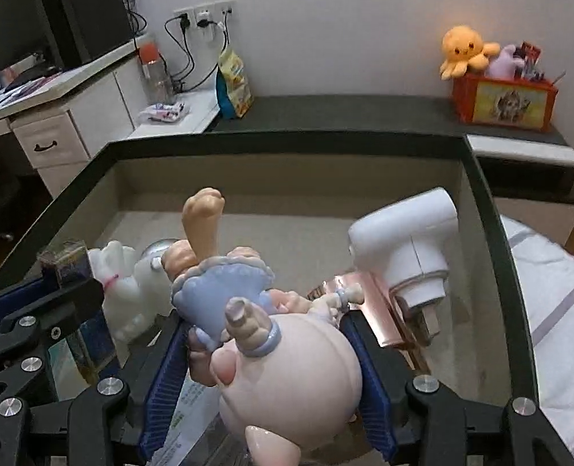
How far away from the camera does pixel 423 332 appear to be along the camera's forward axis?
161 millimetres

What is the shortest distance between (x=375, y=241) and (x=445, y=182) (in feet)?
0.302

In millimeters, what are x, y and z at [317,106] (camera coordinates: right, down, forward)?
(102, -410, 1100)

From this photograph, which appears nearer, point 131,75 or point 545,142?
point 545,142

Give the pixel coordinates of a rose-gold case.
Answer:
(362, 297)

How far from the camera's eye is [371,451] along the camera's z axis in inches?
4.96

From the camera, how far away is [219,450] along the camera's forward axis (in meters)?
0.114

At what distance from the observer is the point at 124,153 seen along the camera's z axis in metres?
0.260

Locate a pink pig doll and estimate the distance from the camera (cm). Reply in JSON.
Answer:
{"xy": [299, 389], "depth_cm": 7.5}

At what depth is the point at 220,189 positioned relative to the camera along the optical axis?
10.25 inches

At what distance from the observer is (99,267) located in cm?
16.2

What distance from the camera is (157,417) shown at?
0.071m

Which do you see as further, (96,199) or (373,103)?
(373,103)

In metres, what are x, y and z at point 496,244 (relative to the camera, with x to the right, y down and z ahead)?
(0.096, 0.005, 0.141)

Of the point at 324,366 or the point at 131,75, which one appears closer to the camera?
the point at 324,366

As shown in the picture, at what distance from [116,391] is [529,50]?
130.7 centimetres

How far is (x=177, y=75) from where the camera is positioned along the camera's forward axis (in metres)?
1.204

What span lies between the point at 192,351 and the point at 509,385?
0.370ft

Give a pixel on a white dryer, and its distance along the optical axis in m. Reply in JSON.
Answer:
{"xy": [408, 240], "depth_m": 0.156}

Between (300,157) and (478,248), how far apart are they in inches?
5.09
